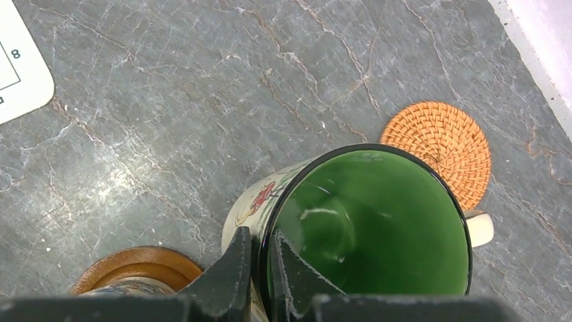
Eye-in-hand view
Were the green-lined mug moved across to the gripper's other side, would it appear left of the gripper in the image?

yes

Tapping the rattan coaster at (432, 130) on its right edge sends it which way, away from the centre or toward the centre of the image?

toward the centre

